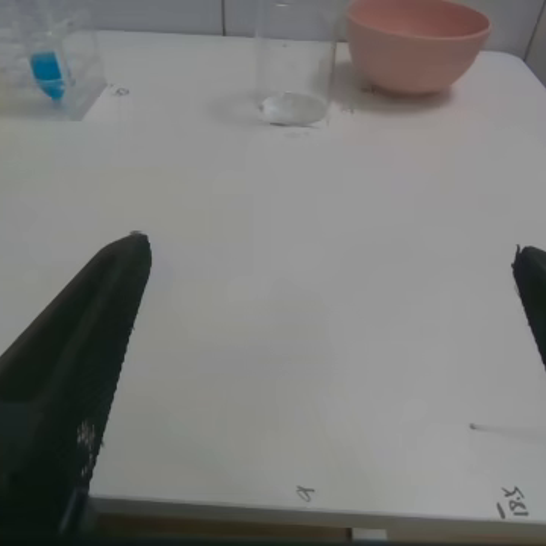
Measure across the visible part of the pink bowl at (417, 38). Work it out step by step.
Actual size ≈ 12.6 cm
Opposite edges: (349, 47), (481, 47)
Size in the image = 481 − 349 = 132 px
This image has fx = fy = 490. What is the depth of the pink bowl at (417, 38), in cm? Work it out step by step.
Depth = focal length × actual size / size in the image = 490 × 12.6 / 132 = 46.8 cm
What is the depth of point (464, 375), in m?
0.263
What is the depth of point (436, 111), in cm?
50.2
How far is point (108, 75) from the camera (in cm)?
53.9
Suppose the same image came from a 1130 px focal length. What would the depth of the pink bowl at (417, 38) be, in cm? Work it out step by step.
Depth = focal length × actual size / size in the image = 1130 × 12.6 / 132 = 107.9 cm
